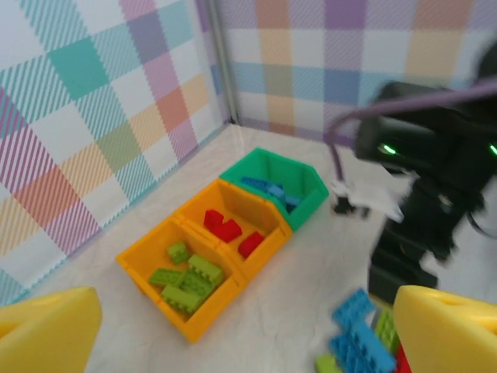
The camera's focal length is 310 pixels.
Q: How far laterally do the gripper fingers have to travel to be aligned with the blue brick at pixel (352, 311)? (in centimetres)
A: right 15.3
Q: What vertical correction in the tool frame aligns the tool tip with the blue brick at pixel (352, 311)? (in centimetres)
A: down 27.0
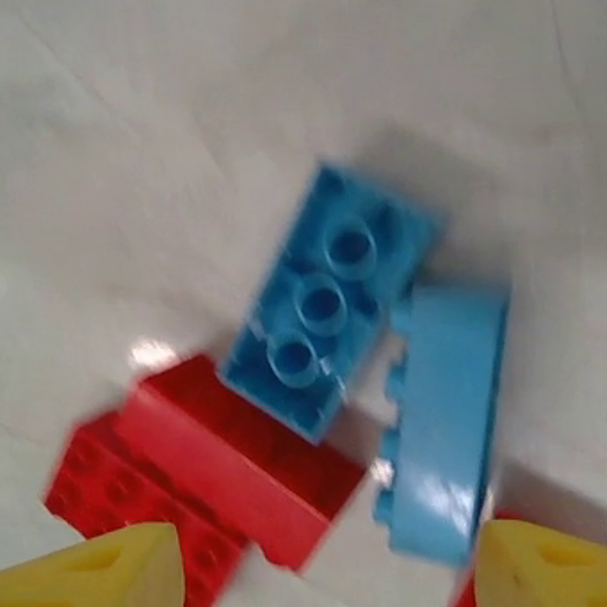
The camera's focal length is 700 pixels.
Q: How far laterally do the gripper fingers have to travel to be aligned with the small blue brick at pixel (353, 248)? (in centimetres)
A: right 0.7
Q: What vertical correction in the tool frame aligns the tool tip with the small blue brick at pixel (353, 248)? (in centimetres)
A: up 0.8
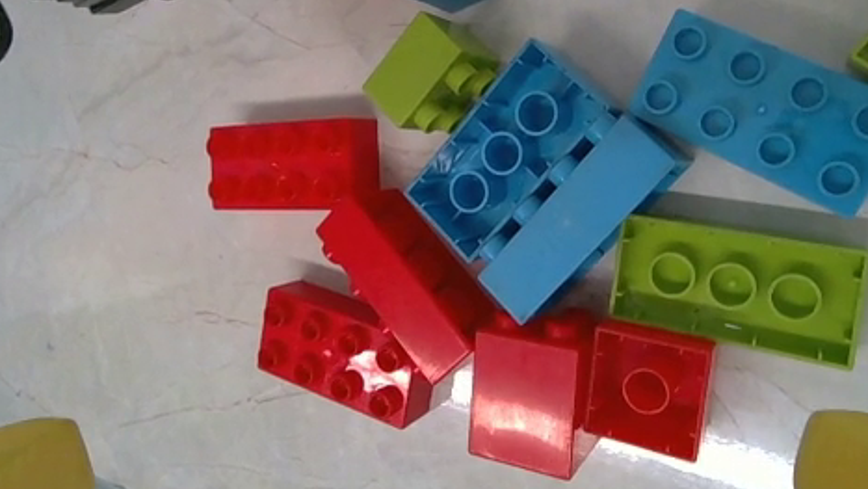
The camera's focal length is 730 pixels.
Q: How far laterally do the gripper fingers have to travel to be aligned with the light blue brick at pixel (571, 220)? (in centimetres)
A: right 3.7
